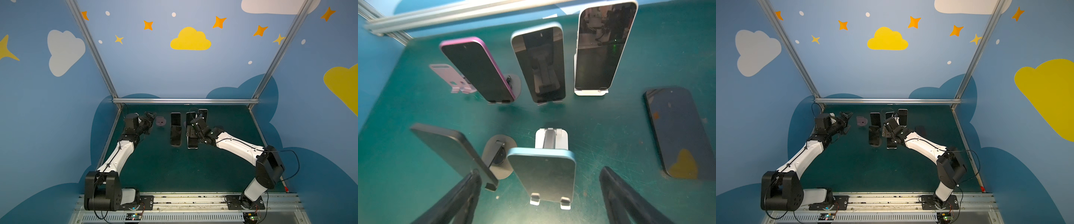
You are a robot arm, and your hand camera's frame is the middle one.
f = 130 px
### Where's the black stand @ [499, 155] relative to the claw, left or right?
Left

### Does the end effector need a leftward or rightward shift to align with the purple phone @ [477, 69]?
Left

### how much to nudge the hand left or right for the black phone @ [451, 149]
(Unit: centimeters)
Left by 10.2 cm

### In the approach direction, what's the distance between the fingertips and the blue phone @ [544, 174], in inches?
1.3 in

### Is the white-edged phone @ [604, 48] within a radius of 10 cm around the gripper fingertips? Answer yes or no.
No

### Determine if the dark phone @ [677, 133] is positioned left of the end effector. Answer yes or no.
No

